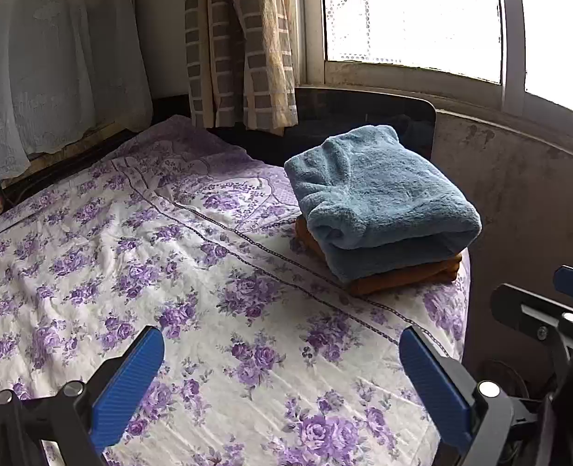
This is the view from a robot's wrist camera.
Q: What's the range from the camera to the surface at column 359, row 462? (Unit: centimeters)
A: It's about 14.8 centimeters away.
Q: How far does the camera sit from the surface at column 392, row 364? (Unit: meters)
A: About 0.215 meters from the camera.
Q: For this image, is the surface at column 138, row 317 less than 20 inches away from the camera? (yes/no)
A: yes
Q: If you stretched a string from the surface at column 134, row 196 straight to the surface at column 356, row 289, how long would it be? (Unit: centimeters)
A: Just about 47.9 centimeters.
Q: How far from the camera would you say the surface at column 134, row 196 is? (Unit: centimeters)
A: It's about 53.0 centimeters away.
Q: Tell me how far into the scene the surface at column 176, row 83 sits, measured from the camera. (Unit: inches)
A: Its depth is about 30.2 inches.
